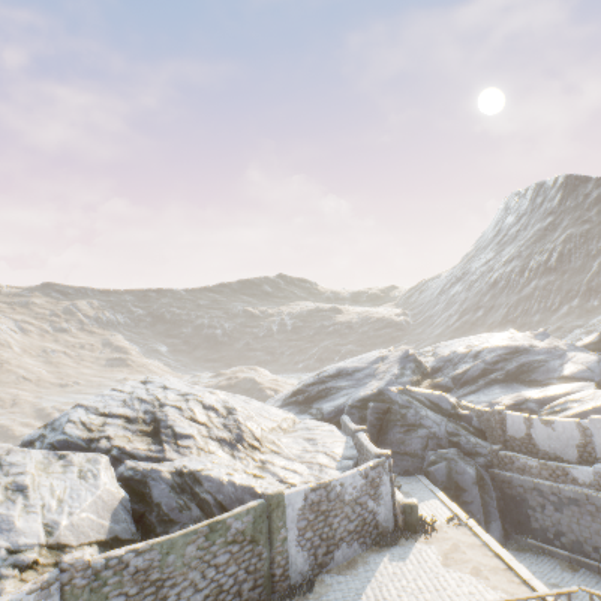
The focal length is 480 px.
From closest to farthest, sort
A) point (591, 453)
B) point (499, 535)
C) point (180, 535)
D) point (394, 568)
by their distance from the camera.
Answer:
point (180, 535) → point (394, 568) → point (591, 453) → point (499, 535)

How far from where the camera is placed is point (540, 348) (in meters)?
40.9

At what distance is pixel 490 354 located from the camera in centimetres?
4051

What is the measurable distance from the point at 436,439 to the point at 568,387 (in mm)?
12333

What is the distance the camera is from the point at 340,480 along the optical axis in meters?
20.0

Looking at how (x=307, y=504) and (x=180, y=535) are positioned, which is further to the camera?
(x=307, y=504)

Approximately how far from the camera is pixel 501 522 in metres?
27.3

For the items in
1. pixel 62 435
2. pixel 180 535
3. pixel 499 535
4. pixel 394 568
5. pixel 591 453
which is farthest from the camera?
pixel 499 535

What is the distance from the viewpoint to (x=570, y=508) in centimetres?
2441

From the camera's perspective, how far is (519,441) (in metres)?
28.1

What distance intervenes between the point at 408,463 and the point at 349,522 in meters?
10.6

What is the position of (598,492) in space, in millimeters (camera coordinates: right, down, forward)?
(14125, 8942, 23073)

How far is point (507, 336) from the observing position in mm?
43759

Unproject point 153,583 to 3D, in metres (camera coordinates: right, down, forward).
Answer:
(-4.10, 7.96, 15.34)

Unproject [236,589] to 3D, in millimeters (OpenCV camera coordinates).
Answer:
(-1938, 9051, 16874)

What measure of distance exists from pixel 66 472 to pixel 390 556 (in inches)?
482

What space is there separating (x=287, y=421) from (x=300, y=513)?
51.4 feet

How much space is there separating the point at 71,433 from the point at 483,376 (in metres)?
29.4

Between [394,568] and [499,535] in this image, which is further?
[499,535]

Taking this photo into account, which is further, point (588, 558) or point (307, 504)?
point (588, 558)

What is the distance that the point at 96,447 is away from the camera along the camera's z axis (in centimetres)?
2228

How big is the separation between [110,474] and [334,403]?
19770 millimetres

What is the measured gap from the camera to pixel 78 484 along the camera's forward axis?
17.9m
